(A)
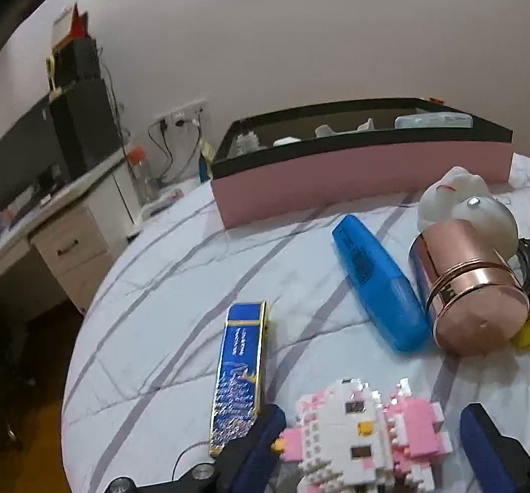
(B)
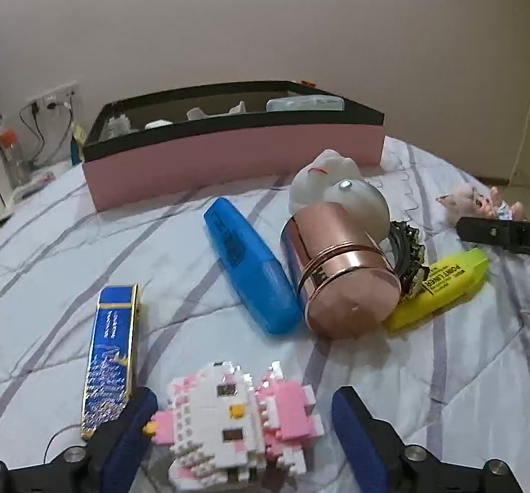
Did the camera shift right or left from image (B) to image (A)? left
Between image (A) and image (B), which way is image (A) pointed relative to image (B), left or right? left
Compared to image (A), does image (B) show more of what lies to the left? no
